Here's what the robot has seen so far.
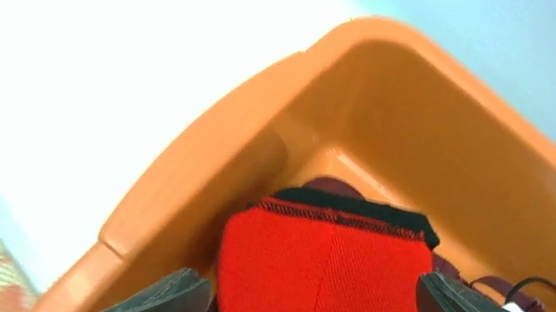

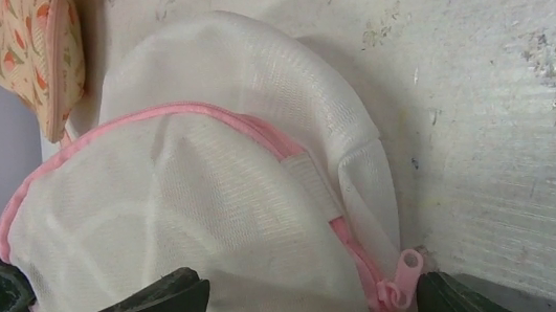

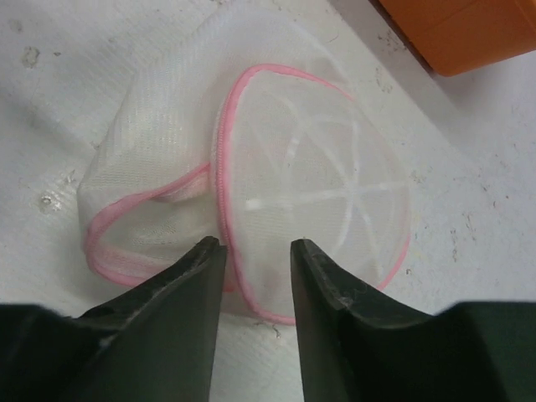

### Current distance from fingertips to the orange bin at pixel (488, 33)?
268 mm.

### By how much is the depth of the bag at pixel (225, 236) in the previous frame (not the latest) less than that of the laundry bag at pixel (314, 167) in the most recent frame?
42 mm.

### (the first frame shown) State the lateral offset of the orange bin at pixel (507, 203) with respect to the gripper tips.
Right by 130 mm.

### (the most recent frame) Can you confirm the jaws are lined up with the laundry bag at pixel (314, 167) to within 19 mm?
No.

